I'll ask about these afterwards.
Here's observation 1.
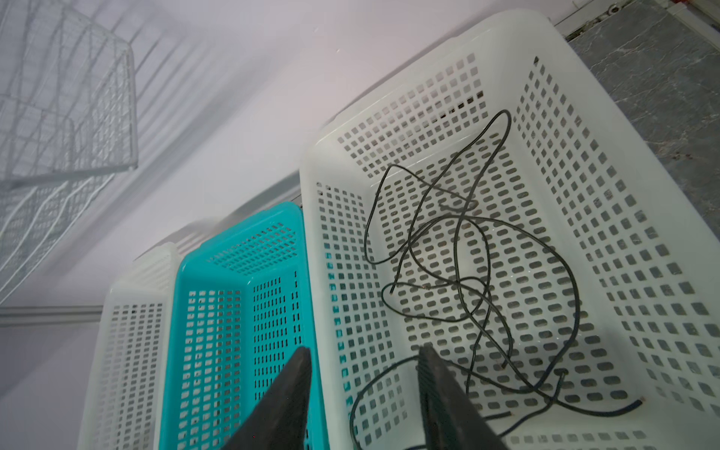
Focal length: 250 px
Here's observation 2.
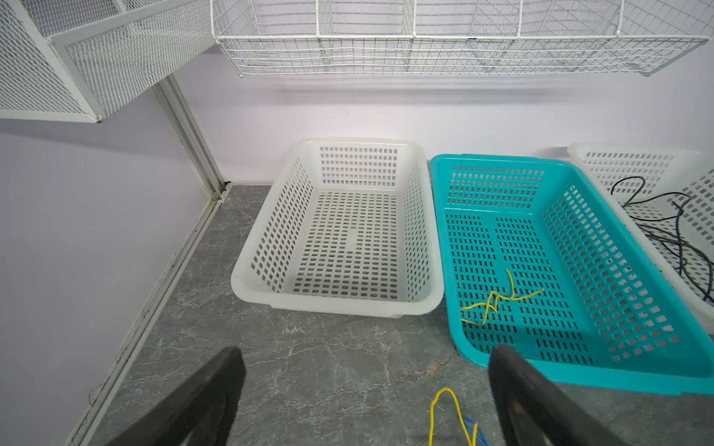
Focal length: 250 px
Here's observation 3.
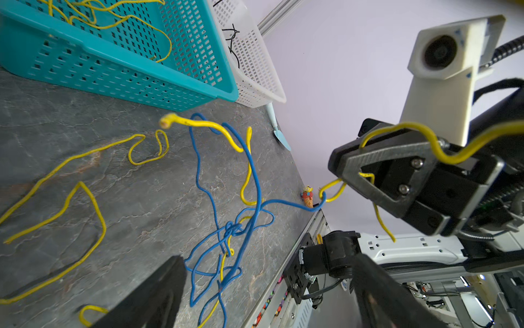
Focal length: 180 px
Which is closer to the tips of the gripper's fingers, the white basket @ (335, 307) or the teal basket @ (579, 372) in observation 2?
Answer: white basket
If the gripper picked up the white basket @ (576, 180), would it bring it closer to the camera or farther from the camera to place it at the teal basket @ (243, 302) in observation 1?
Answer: farther
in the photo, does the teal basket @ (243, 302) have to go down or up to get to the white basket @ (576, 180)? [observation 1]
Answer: up
